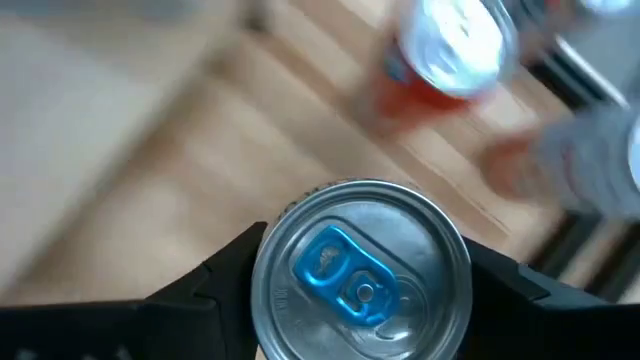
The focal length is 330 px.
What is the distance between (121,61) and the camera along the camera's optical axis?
21.6 cm

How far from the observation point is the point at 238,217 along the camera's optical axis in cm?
26.2

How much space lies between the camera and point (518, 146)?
0.765 ft

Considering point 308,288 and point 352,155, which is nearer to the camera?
point 308,288

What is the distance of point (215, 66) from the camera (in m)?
0.263

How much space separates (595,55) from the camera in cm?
28.4

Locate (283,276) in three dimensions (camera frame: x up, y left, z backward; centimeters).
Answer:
(-2.2, 1.0, -7.5)

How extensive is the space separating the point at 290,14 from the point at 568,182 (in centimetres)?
23.5

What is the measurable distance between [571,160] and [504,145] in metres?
0.084

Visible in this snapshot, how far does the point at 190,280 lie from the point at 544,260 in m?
0.306

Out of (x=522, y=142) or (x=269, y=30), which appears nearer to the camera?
(x=522, y=142)

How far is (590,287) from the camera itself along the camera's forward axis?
0.894ft

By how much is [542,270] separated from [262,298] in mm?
287

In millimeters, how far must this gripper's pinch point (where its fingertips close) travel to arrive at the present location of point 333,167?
163

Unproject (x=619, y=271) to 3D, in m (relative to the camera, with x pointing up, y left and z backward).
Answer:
(-0.078, -0.248, -0.271)

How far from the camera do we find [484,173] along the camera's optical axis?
0.279 metres

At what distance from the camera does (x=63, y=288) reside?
249 millimetres

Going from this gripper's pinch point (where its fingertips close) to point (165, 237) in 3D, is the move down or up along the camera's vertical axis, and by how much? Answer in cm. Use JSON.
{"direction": "down", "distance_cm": 2.7}

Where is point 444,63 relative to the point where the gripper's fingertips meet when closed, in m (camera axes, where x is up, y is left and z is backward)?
(0.071, -0.043, -0.036)

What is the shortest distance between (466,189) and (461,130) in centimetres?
5.1

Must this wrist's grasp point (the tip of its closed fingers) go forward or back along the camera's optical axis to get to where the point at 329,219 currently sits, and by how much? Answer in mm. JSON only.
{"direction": "back", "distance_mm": 31}

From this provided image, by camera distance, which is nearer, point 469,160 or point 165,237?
point 165,237

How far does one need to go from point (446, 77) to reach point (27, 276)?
0.325 meters

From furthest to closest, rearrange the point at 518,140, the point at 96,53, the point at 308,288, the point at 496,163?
1. the point at 496,163
2. the point at 518,140
3. the point at 96,53
4. the point at 308,288

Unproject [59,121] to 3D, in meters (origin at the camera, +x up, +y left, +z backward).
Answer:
(0.039, 0.177, -0.212)

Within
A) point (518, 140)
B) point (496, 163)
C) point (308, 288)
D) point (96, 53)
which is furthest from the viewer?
point (496, 163)

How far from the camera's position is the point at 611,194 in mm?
167
